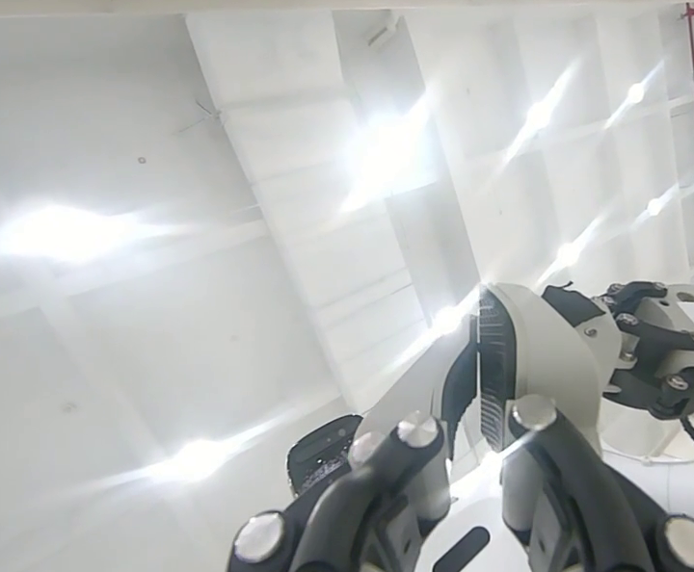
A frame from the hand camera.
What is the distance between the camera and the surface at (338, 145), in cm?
Roughly 292.0 cm.
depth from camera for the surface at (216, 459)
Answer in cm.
It's about 291.0 cm away.
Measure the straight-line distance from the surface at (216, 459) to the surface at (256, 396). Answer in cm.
I get 42.1 cm.
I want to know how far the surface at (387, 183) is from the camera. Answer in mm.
3185 mm from the camera.
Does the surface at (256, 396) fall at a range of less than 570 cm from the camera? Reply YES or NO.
YES.
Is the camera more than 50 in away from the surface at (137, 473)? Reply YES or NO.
YES.
